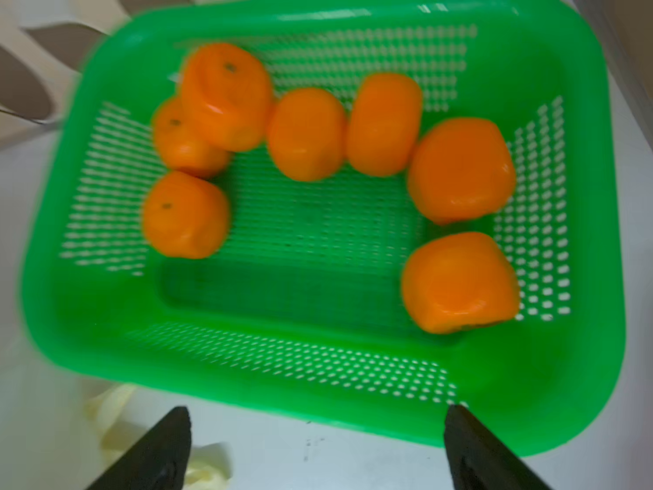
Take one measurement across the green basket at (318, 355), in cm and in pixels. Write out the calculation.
Real size: about 38.1 cm
Edge pixels: (33, 228), (619, 228)
Size in the image = 619 - 33 = 586 px
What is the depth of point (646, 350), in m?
0.222
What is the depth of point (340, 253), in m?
0.278
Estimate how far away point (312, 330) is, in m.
0.267
